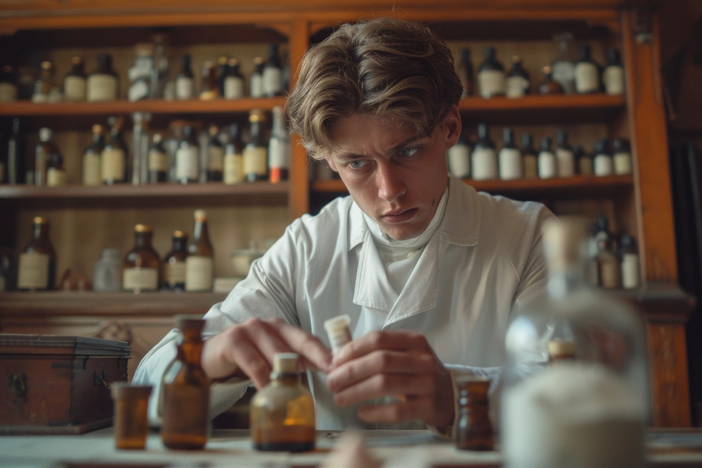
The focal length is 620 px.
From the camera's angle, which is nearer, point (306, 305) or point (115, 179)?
point (306, 305)

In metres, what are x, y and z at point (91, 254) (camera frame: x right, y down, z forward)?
(-1.06, 0.08, 2.52)

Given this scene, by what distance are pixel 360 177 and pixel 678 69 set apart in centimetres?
182

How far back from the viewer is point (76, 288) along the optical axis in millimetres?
2385

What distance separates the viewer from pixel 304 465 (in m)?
0.58

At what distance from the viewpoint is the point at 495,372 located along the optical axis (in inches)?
38.5

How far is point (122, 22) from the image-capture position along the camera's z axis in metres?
2.37

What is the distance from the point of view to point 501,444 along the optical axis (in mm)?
686

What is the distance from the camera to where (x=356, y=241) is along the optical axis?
1.38m

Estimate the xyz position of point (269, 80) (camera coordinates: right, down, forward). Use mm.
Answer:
(-309, -583, 2354)

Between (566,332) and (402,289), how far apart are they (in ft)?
2.60

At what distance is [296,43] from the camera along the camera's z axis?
2297 millimetres

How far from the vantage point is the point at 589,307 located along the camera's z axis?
465 mm

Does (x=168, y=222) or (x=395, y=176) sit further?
(x=168, y=222)

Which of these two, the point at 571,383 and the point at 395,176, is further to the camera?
the point at 395,176

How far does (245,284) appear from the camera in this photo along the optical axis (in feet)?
4.42

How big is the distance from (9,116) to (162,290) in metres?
0.93

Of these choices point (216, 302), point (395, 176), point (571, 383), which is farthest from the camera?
point (216, 302)

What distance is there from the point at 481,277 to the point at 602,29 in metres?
1.60

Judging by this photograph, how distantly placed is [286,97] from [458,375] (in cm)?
168

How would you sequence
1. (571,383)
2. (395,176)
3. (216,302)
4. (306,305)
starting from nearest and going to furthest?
(571,383) < (395,176) < (306,305) < (216,302)

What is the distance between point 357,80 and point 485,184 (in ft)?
3.80

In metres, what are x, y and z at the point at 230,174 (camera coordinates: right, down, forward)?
(-0.46, -0.22, 2.34)
